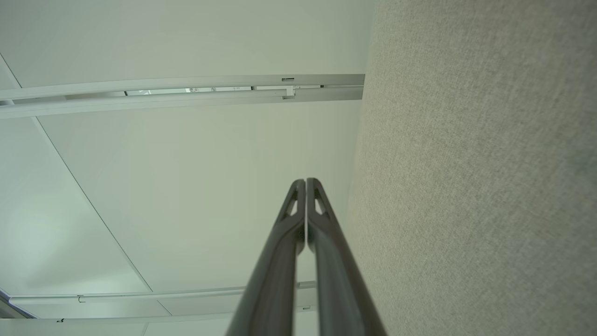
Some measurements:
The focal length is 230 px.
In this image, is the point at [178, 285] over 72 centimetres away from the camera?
yes
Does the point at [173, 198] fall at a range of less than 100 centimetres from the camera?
yes
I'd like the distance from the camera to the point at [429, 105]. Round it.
20 centimetres or so.
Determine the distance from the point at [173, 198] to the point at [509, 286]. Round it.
My estimate is 92 centimetres.
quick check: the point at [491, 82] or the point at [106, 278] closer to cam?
The closer one is the point at [491, 82].
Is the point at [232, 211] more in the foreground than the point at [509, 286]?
no
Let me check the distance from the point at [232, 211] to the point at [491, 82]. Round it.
Around 88 centimetres, point to point.
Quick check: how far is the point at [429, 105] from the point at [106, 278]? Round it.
Around 145 centimetres.
